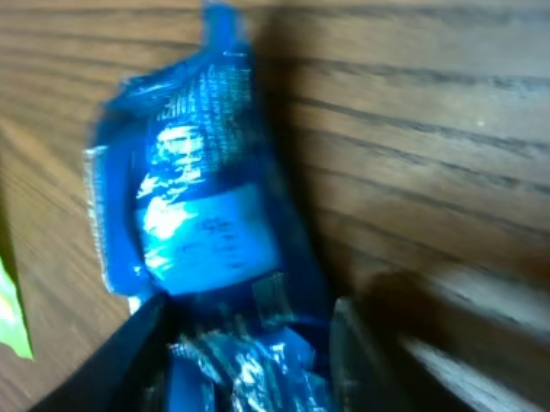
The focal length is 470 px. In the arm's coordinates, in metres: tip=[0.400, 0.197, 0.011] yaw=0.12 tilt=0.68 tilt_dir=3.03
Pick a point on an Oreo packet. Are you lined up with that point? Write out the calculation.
Oreo packet: at (199, 225)
Where the gripper would land, going straight down: (250, 321)
Offset right in the image ≈ -0.006 m
Offset up in the image ≈ 0.023 m
Image right, in the arm's axes = (cos(yaw), sin(yaw)) = (cos(0.12), sin(0.12)) = (0.993, 0.120)
Image up, in the arm's axes = (-sin(yaw), cos(yaw)) = (-0.120, 0.993)
Move = offset right × image right + offset up × image up = -0.006 × (0.993, 0.120) + 0.023 × (-0.120, 0.993) = (-0.009, 0.022) m
Goal = tip + move = (0.400, 0.197) + (-0.009, 0.022) = (0.391, 0.219) m
Distance to move = √((-0.009)² + 0.022²) = 0.024 m
Lined up (within 0.02 m)? 0.024 ≥ 0.02, so no
